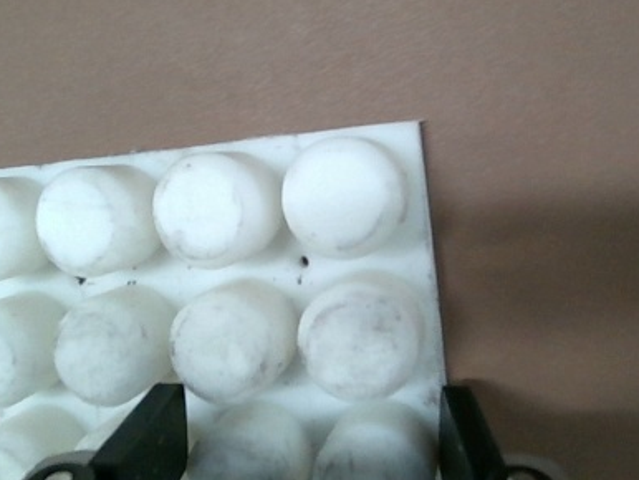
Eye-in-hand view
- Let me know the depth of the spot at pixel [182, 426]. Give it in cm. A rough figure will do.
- 16 centimeters, roughly.
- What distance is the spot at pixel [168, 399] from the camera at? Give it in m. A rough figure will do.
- Maybe 0.15 meters.
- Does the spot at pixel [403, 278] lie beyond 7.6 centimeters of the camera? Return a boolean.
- true
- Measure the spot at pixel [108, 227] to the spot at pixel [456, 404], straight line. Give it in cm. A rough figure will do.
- It's about 9 centimeters.
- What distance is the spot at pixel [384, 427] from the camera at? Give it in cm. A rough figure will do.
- It's roughly 15 centimeters from the lens.
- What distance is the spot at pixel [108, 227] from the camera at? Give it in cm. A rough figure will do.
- 16 centimeters or so.
